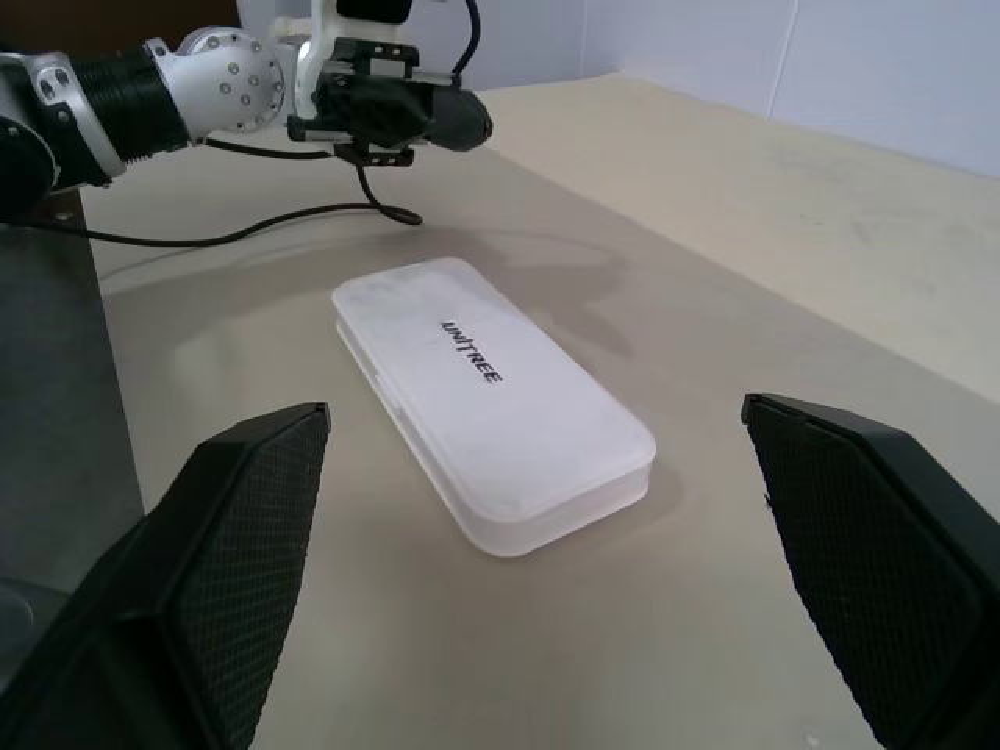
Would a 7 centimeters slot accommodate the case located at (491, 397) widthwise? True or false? false
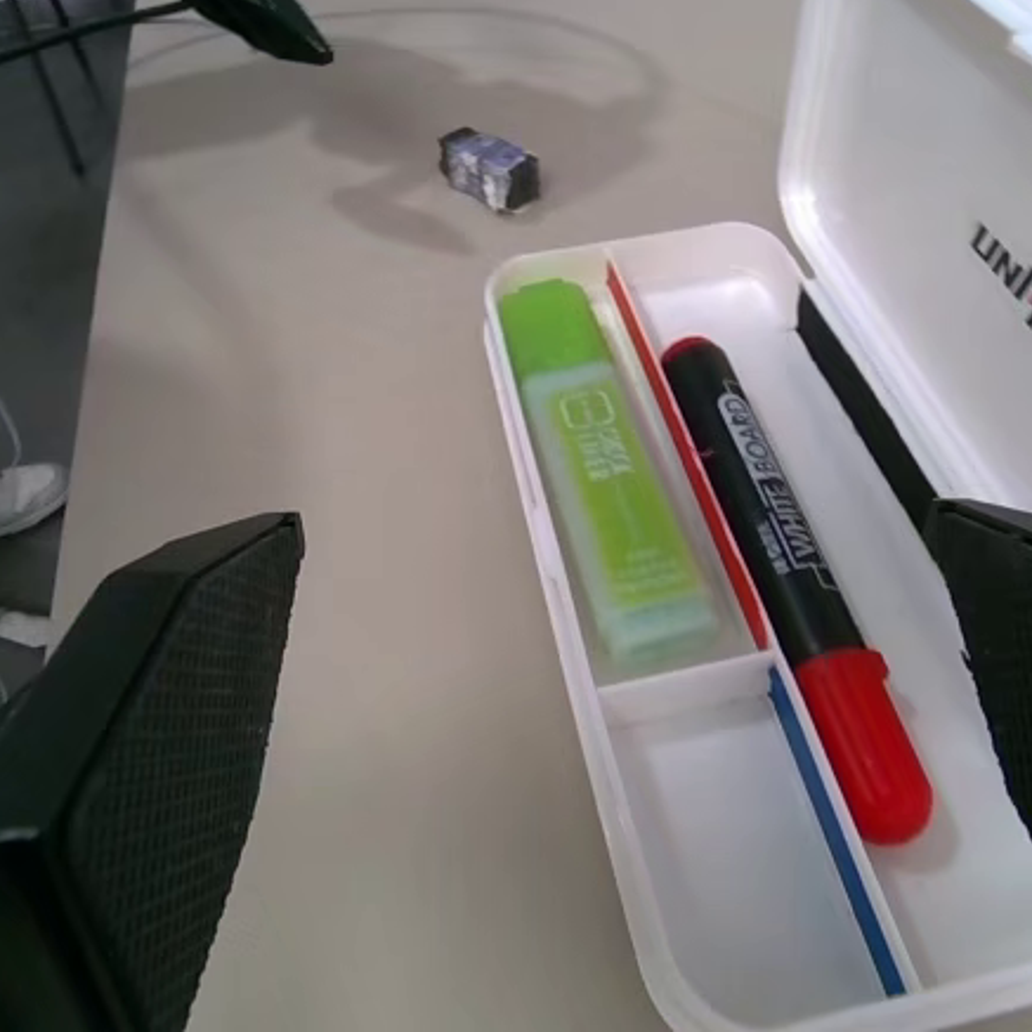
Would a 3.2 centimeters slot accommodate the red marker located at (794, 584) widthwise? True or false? true
